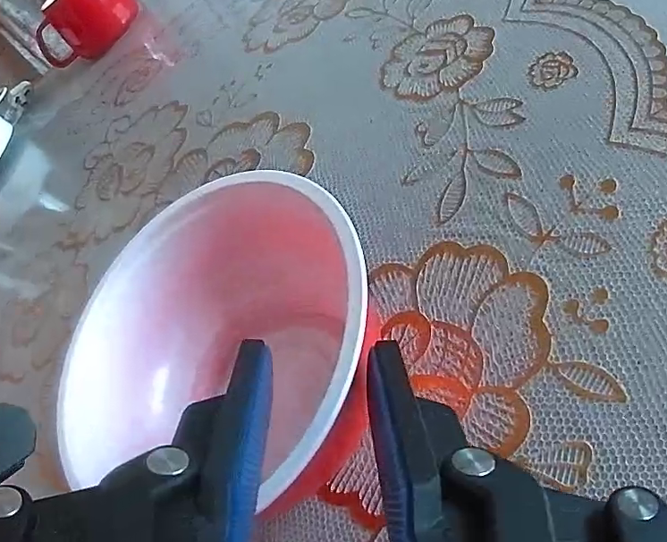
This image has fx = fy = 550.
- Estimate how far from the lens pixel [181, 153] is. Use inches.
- It's 12.4 inches away.
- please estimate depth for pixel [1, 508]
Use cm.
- 6.6 centimeters or so.
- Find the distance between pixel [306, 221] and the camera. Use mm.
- Close to 152 millimeters.
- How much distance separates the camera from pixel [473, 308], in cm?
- It's about 16.7 centimeters away.
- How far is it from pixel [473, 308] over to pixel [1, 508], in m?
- Approximately 0.139 meters.
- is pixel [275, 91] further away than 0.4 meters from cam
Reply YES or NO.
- NO
